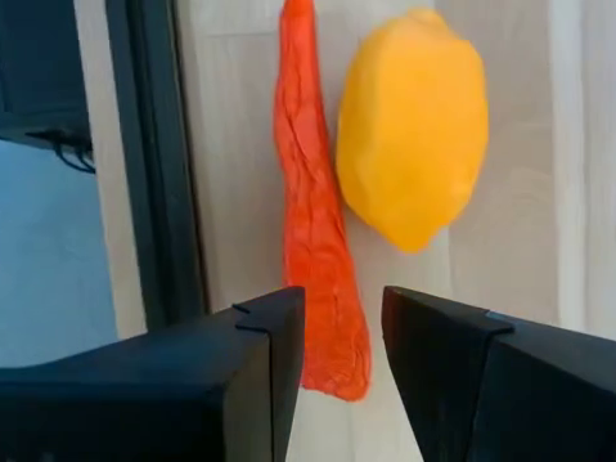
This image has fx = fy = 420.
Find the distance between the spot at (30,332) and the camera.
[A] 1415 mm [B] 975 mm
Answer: [B] 975 mm
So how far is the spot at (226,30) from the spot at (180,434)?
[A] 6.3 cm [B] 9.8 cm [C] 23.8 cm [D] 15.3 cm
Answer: [D] 15.3 cm
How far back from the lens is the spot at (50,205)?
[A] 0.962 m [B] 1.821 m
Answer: [A] 0.962 m
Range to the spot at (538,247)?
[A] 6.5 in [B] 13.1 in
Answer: [A] 6.5 in
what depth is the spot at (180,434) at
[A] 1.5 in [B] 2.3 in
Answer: [A] 1.5 in
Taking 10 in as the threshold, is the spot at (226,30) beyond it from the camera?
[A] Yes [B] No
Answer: [B] No
